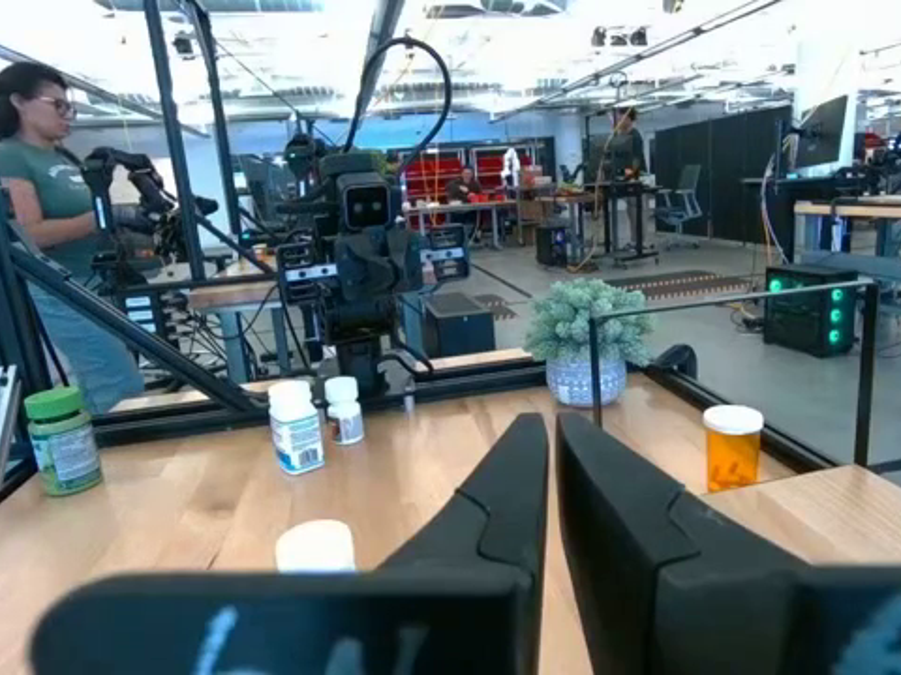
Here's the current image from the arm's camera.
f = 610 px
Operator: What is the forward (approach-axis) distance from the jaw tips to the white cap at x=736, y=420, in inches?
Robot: Close to 13.0 inches.
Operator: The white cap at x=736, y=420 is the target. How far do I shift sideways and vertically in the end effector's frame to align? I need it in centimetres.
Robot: Go 17.3 centimetres right and 17.4 centimetres down.
